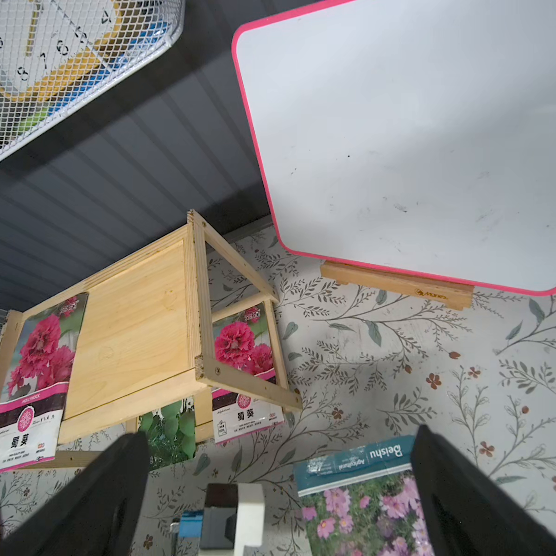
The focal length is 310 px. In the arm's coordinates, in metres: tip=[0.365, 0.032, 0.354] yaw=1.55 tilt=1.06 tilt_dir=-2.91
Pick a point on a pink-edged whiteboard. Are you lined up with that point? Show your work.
Pink-edged whiteboard: at (443, 120)
Spot straight below the gripper: (387, 465)
Gap right in the picture ≈ 0.106 m
Gap up in the picture ≈ 0.262 m
Picture right, in the arm's axes = (cos(yaw), sin(yaw)) = (cos(1.55), sin(1.55)) = (0.021, 1.000)
Picture up, in the arm's axes = (-sin(yaw), cos(yaw)) = (-1.000, 0.021)
Move = gap right × picture right + gap up × picture up = 0.106 × (0.021, 1.000) + 0.262 × (-1.000, 0.021) = (-0.260, 0.112) m
New position = tip + move = (0.365, 0.032) + (-0.260, 0.112) = (0.105, 0.144) m
Length of the move = √((-0.260)² + 0.112²) = 0.283 m
Lined up (within 0.02 m)? 0.283 ≥ 0.02, so no
